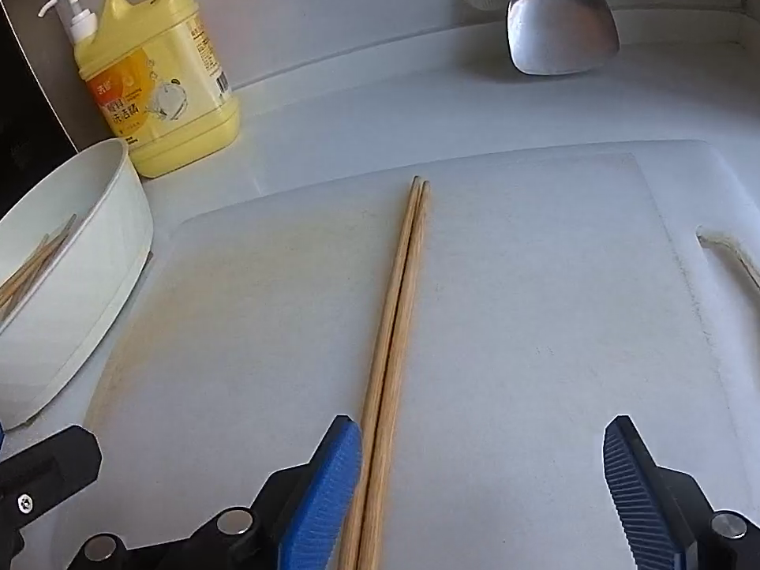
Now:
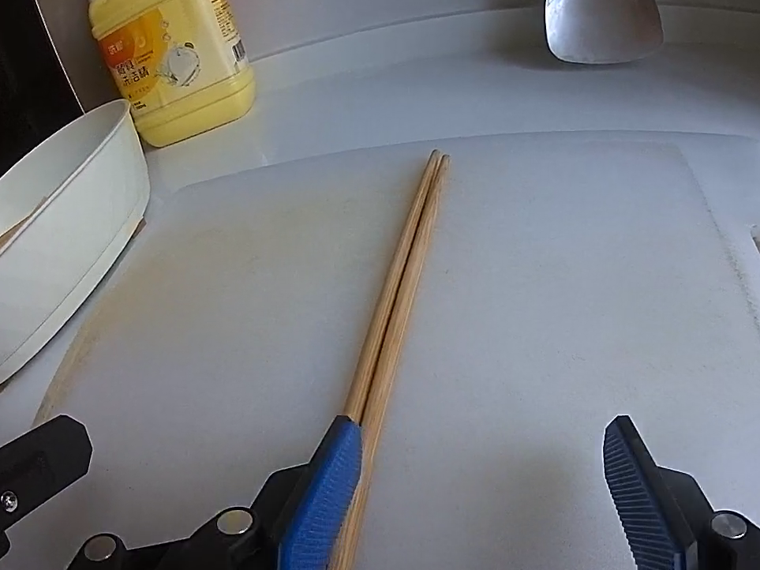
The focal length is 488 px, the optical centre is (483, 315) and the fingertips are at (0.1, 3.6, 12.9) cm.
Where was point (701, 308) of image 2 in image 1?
[652, 303]
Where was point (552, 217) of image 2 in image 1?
[523, 232]
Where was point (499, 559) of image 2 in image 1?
[503, 517]
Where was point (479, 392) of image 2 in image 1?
[474, 386]
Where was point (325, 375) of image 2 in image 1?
[343, 380]
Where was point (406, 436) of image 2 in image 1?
[417, 425]
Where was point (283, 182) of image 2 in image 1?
[284, 211]
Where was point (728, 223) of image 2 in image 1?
[675, 226]
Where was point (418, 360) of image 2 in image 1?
[420, 361]
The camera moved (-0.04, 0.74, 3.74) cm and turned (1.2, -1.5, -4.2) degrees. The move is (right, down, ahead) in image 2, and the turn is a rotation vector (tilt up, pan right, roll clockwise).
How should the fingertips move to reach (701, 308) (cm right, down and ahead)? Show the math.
Same point in image 1: (652, 303)
Lens distortion: too large to triangulate
Depth ≈ 16.7 cm
Right of the camera ≈ 8.0 cm
Down from the camera ≈ -0.3 cm
Offset = (right, down, depth) - fingertips = (8.0, -0.3, 16.7) - (0.1, 3.6, 12.9) = (7.9, -3.9, 3.8) cm
If I closed now, would that point be between the fingertips? no
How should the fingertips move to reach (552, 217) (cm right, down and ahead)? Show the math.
Same point in image 1: (523, 232)
Lens distortion: small
Corrected for the turn = (523, 232) rotated by (-1.2, 1.5, 4.2) degrees = (541, 246)
Disparity in y = 246 - 217 = 29 px
Pixels from centre = 246 - 315 = -69 px
Depth = (focal length * move down - pixels from centre * move ahead) / disparity = (488 * 0.74 - (-69) * 3.74) / 29 = (361.12 - (-258.06)) / 29 = 619.18 / 29 = 21.4 cm
Right of the camera ≈ 3.1 cm
Down from the camera ≈ -4.4 cm
Offset = (right, down, depth) - fingertips = (3.1, -4.4, 21.4) - (0.1, 3.6, 12.9) = (3.0, -8.0, 8.5) cm
If I closed now, would that point be between the fingertips? no
